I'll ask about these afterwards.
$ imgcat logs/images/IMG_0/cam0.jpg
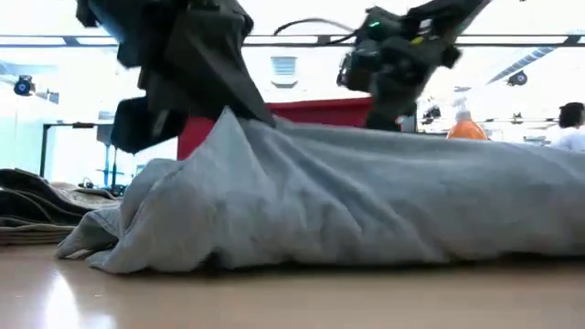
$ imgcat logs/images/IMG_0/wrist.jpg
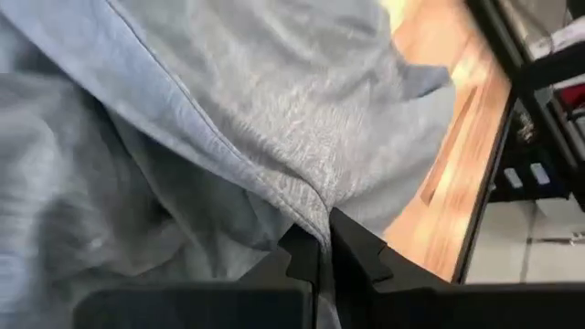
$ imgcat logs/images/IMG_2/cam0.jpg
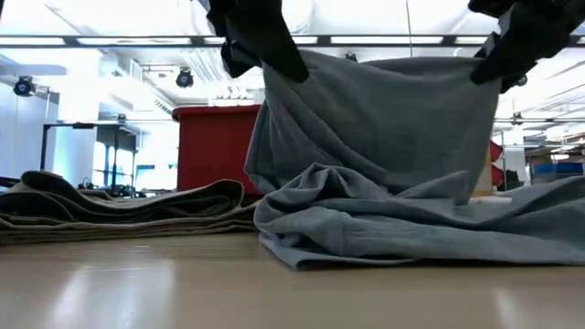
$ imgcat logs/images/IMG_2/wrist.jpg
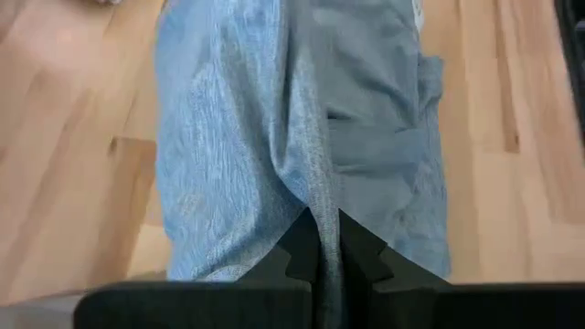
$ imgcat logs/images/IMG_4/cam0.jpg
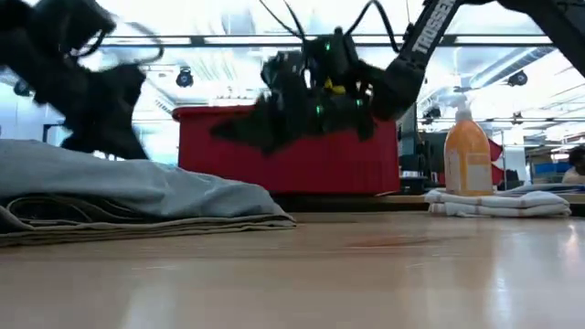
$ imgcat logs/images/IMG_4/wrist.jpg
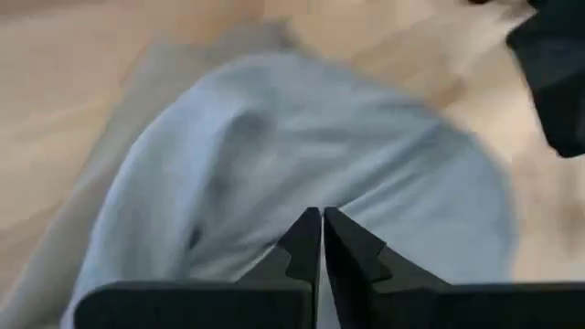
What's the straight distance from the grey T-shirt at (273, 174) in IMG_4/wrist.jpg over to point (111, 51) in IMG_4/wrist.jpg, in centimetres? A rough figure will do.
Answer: around 13cm
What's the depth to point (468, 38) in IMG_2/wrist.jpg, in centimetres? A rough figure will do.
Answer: around 32cm
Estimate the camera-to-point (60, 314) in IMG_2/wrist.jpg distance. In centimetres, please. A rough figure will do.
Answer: around 20cm
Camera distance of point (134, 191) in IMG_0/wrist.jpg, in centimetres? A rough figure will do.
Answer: around 12cm
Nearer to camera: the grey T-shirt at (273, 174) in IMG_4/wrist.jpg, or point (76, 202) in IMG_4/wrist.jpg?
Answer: point (76, 202) in IMG_4/wrist.jpg
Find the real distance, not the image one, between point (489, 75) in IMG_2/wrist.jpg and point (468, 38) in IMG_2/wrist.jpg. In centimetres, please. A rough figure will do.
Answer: around 5cm
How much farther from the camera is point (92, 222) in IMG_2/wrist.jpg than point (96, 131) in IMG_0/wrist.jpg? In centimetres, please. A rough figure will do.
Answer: 12cm
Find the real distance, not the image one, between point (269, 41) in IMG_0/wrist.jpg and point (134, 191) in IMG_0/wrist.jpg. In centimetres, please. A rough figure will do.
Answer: around 12cm
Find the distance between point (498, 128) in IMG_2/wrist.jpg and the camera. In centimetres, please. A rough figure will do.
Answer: around 28cm
